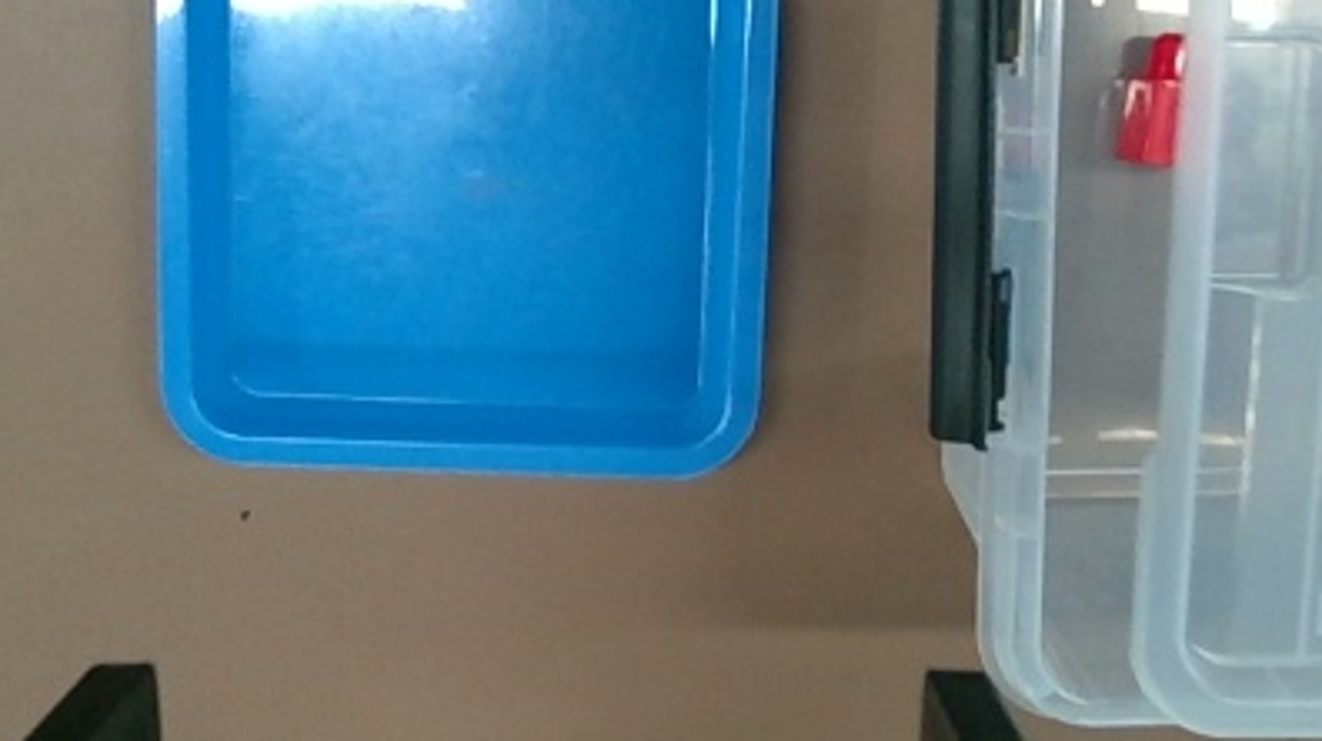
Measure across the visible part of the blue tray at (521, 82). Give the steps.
Real span ≈ 26.4 cm
Opposite edges: (157, 70), (771, 91)
Span in pixels = √((771 − 157)² + (91 − 70)²) = 614 px
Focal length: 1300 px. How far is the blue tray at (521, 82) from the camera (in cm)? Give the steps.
Depth = focal length × real span ÷ span in pixels = 1300 × 26.4 ÷ 614 = 55.9 cm
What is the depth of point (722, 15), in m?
0.568
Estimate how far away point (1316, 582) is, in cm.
45.8
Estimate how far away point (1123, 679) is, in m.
0.436
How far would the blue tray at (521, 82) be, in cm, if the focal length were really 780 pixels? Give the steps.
Depth = focal length × real span ÷ span in pixels = 780 × 26.4 ÷ 614 = 33.5 cm
